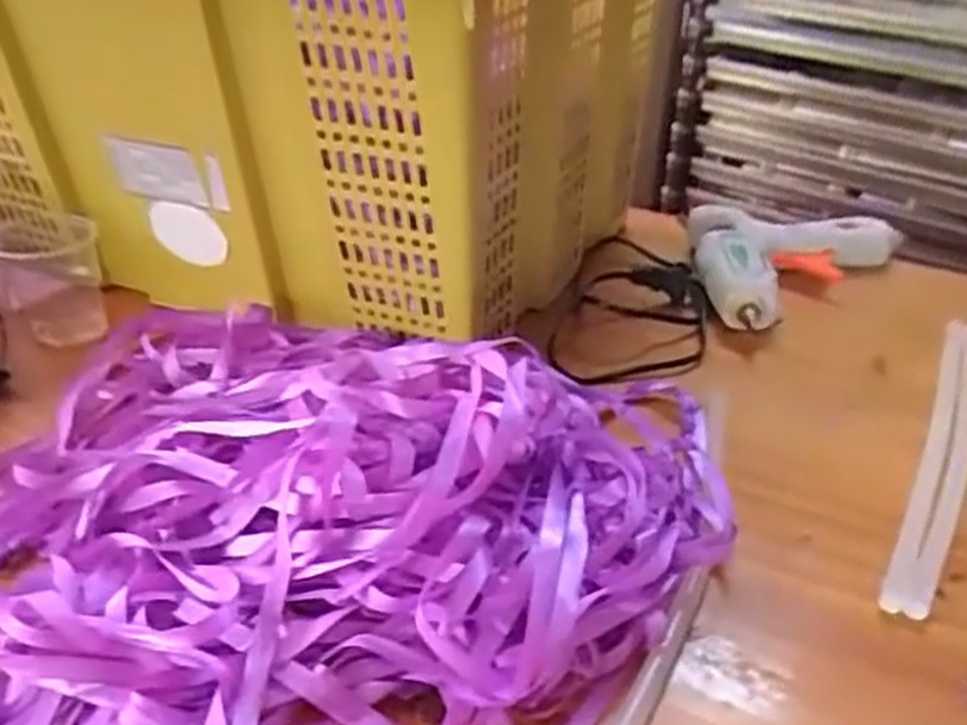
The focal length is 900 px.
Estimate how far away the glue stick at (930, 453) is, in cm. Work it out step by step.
Opposite edges: (962, 323), (891, 615)
Physical size ≈ 18.0 cm
Apparent size = √((962 - 891)² + (615 - 323)²) = 301 px
Distance from the camera = focal length · physical size / apparent size = 900 · 18.0 / 301 = 53.8 cm
